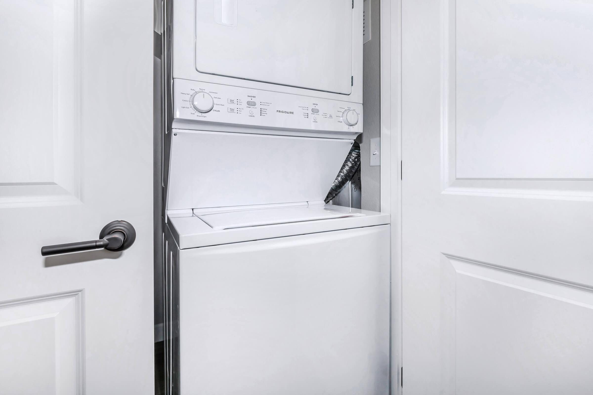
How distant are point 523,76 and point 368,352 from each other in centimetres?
108

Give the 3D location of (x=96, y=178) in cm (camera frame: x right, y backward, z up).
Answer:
(-45, -64, 4)

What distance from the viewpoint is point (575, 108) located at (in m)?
0.73

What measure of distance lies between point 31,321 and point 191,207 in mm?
581

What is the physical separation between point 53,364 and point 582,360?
128 centimetres

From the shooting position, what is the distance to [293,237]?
3.09ft

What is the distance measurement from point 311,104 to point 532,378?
1.13 m

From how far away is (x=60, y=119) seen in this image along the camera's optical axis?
0.60 m

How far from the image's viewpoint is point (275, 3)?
1.03 meters

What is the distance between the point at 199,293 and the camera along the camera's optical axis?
80 centimetres

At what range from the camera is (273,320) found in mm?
912

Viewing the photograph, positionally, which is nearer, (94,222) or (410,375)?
(94,222)

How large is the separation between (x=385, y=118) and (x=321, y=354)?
0.98m

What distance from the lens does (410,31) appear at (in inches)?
43.9

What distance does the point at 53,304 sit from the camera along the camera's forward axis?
23.8 inches

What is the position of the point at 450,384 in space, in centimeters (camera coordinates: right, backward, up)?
(56, -103, -68)

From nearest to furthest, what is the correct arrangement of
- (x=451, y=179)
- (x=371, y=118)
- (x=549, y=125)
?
(x=549, y=125), (x=451, y=179), (x=371, y=118)

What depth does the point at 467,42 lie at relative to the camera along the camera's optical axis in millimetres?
941

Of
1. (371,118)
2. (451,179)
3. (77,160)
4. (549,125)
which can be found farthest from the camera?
(371,118)

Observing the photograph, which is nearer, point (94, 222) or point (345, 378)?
point (94, 222)

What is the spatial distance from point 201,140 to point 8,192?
0.54 metres

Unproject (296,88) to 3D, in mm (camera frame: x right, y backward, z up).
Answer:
(0, -1091, 420)
